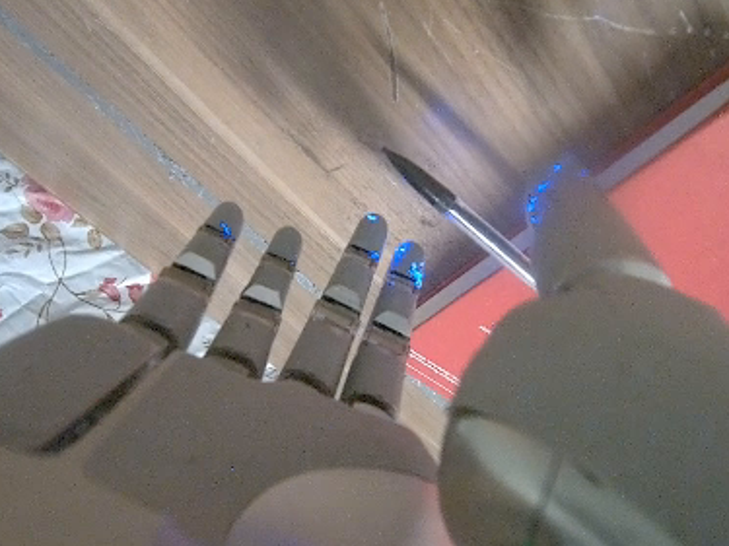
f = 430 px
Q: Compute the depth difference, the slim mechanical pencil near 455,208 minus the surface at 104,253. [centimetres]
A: -34.3 cm.
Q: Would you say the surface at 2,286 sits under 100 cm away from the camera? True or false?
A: True.
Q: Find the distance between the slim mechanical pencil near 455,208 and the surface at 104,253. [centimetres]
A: 49.0 cm.
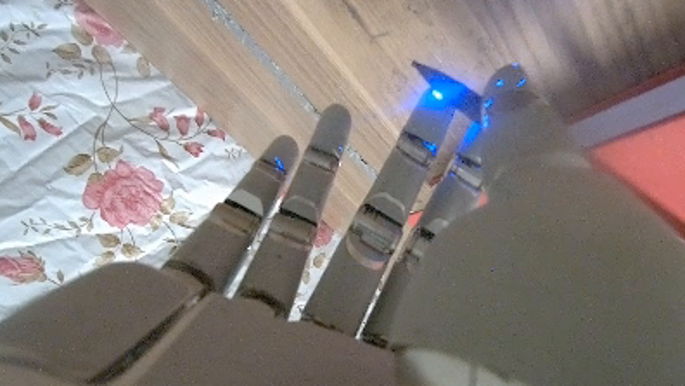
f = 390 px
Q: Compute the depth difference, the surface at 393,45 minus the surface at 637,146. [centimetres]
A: 9.0 cm.
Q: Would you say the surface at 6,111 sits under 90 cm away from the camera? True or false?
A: True.
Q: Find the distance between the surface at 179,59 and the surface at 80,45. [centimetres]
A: 14.3 cm.
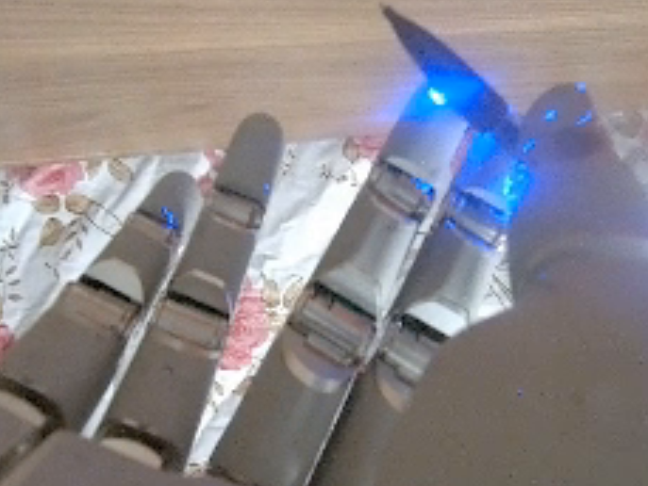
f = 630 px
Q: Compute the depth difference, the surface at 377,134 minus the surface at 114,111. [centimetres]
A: 13.6 cm.
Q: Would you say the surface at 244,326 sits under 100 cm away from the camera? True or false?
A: True.
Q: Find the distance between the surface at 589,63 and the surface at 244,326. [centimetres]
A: 33.6 cm.
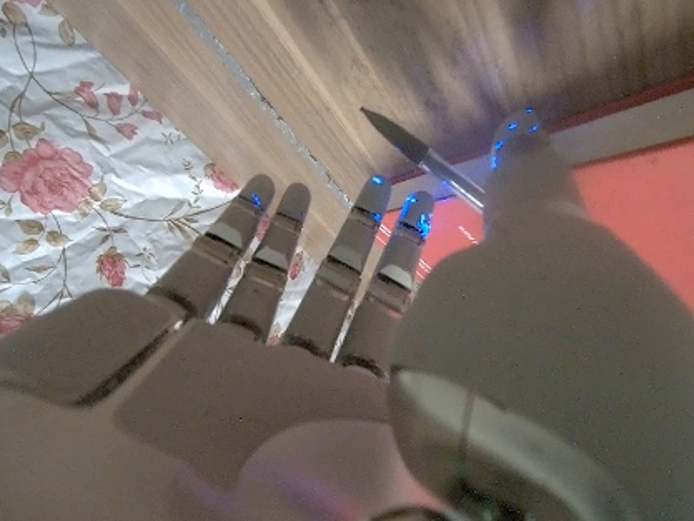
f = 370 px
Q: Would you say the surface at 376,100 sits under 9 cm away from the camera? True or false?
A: False.
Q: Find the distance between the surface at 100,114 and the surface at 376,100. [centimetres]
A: 39.4 cm.
